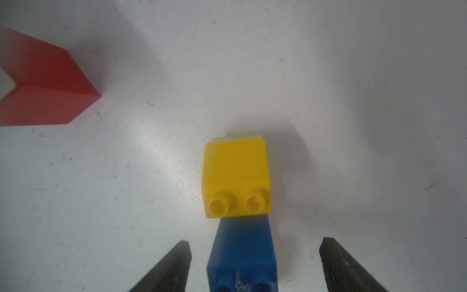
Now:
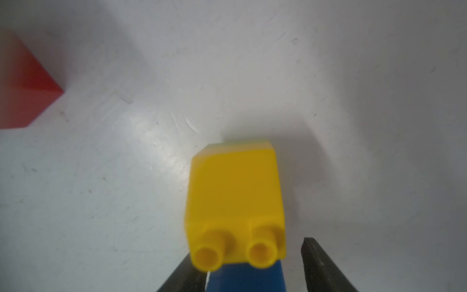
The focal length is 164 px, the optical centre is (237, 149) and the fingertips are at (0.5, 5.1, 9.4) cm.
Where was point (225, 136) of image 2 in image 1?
[227, 132]
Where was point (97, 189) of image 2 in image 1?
[121, 175]
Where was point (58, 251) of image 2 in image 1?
[84, 229]
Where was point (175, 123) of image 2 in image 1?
[187, 122]
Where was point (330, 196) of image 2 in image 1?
[311, 182]
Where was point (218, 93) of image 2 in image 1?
[222, 98]
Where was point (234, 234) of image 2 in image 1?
[236, 194]
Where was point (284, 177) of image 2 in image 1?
[274, 166]
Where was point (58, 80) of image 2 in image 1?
[97, 87]
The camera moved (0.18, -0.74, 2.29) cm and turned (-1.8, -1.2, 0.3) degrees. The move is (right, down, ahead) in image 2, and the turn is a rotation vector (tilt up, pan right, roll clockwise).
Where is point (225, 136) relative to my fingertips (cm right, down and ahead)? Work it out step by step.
In image 1: (227, 132)
Lens distortion: small
Corrected for the turn = (227, 132) rotated by (1.8, 1.2, -0.3) degrees = (230, 127)
Parallax in y = 127 - 136 = -9 px, too small to triangulate
Depth ≈ 8.8 cm
Right of the camera = (x - centre x) * depth / focal length = (225 - 237) * 8.8 / 164 = -0.6 cm
Down from the camera = (y - centre y) * depth / focal length = (136 - 149) * 8.8 / 164 = -0.7 cm
Offset = (right, down, depth) - fingertips = (-0.6, -0.7, 8.8) - (0.5, 5.1, 9.4) = (-1.1, -5.8, -0.6) cm
Between the fingers? no
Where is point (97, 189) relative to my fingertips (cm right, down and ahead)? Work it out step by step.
In image 1: (121, 175)
Lens distortion: small
Corrected for the turn = (121, 175) rotated by (1.8, 1.2, -0.3) degrees = (127, 170)
Parallax in x = 127 - 97 = 30 px
Pixels from centre = 127 - 237 = -110 px
Depth = (focal length * move right - pixels from centre * move ahead) / parallax = (164 * 0.18 - (-110) * 2.29) / 30 = (29.52 - (-251.9)) / 30 = 281.42 / 30 = 9.4 cm
Right of the camera = (x - centre x) * depth / focal length = (97 - 237) * 9.4 / 164 = -8.0 cm
Down from the camera = (y - centre y) * depth / focal length = (189 - 149) * 9.4 / 164 = 2.3 cm
Offset = (right, down, depth) - fingertips = (-8.0, 2.3, 9.4) - (0.5, 5.1, 9.4) = (-8.5, -2.8, 0.0) cm
Between the fingers? no
